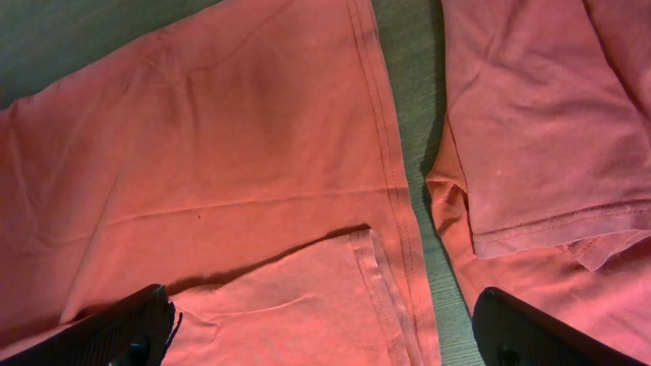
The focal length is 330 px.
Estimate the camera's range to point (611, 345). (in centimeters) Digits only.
21.3

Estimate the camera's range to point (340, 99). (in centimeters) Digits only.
23.7

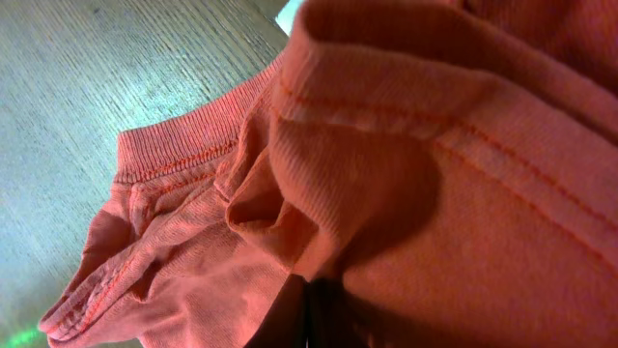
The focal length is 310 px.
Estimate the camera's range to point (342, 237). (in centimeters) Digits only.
7.7

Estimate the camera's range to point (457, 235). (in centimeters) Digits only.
7.5

